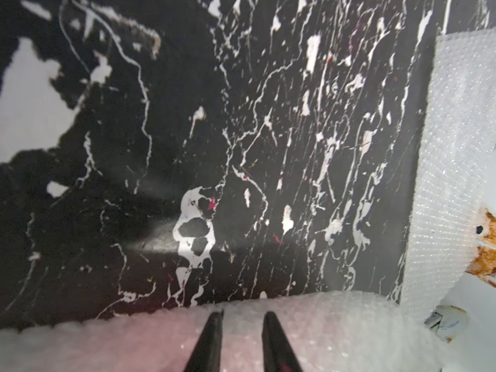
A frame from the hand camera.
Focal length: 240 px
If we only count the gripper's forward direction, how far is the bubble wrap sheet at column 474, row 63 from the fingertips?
25.8 centimeters
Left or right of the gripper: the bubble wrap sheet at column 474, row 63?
right
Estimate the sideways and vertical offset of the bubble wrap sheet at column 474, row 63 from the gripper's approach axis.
27.5 centimeters right and 8.2 centimeters up
